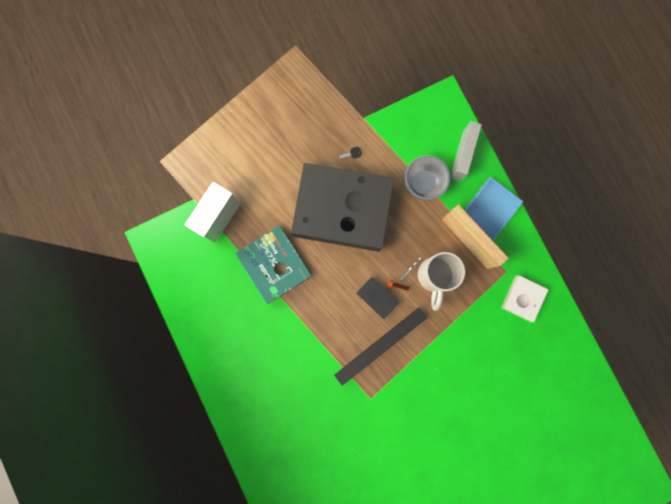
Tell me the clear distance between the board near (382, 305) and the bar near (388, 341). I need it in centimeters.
Approx. 2.5 centimeters.
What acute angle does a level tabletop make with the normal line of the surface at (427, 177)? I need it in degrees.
Approx. 89 degrees.
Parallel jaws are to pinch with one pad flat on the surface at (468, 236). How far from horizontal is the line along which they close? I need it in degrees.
Approx. 1 degree.
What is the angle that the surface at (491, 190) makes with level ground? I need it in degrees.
Approx. 1 degree.
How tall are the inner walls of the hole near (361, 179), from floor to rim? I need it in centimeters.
Approx. 0.5 centimeters.
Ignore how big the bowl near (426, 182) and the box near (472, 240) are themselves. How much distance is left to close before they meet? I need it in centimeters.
Approx. 3.5 centimeters.
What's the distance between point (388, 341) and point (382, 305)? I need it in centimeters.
Approx. 6.9 centimeters.
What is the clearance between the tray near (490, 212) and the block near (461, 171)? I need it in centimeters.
Approx. 4.1 centimeters.
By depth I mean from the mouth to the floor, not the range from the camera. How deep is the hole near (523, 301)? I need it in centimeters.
Approx. 1.8 centimeters.
